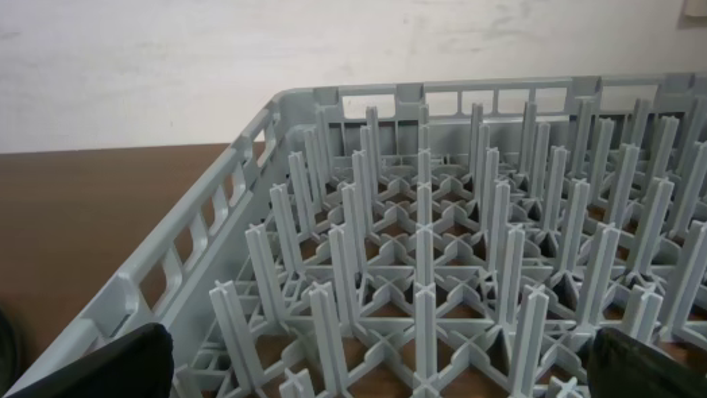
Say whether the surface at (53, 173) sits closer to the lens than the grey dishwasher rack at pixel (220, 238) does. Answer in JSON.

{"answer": false}

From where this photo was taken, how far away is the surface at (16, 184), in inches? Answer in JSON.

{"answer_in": 23.2}

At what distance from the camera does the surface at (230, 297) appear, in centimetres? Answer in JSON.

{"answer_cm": 25.0}

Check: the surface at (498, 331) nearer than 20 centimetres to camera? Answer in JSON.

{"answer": false}

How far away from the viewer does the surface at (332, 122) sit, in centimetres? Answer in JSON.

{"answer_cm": 52.1}

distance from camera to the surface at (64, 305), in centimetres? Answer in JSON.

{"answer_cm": 37.4}

